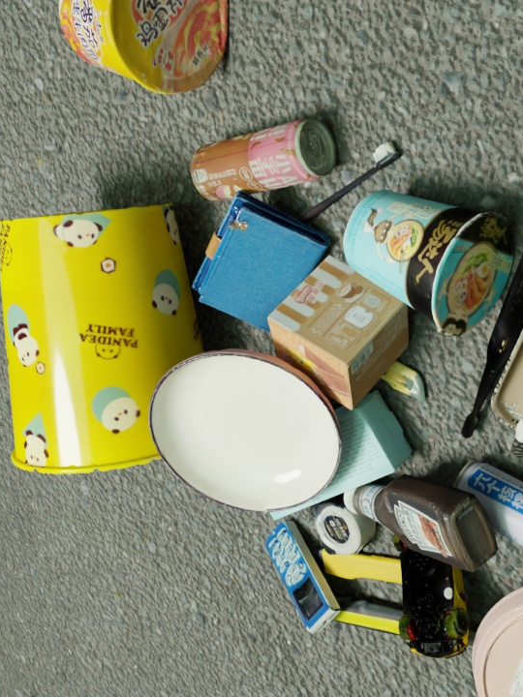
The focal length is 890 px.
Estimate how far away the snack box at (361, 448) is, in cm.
92.3
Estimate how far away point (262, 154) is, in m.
0.835
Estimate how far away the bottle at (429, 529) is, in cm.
85.7
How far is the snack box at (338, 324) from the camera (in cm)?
83.4
